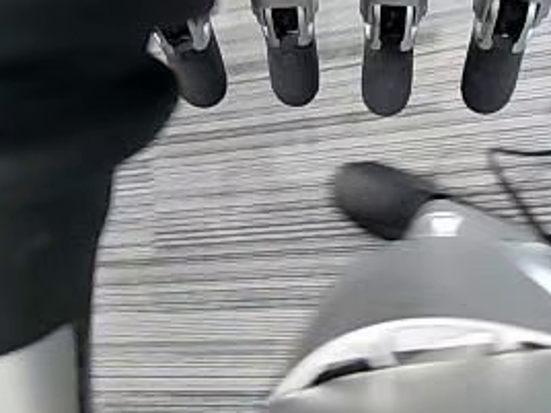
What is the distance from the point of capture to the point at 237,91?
656mm

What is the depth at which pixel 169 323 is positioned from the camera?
663mm

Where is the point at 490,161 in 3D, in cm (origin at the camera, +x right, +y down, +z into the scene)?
(18.8, -4.0, 55.7)

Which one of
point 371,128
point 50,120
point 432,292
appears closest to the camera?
point 50,120

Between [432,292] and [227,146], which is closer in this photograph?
[432,292]

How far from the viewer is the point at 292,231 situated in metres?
0.621

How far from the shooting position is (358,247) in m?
0.594

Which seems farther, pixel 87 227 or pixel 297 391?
pixel 297 391

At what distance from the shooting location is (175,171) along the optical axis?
26.61 inches

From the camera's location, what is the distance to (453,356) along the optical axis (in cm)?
12.2

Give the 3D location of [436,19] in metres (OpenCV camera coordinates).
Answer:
(0.146, -0.168, 0.587)

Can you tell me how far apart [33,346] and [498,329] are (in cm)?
9.6

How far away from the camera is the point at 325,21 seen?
0.627m

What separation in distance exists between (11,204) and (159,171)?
2.075 feet

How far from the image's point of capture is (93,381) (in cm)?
69.2

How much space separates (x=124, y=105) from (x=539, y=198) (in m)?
0.529

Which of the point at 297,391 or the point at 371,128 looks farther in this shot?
the point at 371,128

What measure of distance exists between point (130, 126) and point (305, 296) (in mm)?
552

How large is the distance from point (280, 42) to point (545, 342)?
0.104m

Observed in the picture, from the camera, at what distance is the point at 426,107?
0.583 meters

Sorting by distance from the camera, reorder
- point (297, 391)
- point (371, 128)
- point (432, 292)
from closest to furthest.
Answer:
1. point (297, 391)
2. point (432, 292)
3. point (371, 128)

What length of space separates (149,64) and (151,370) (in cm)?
63.4

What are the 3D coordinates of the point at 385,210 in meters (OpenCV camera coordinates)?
(0.098, 0.004, 0.568)
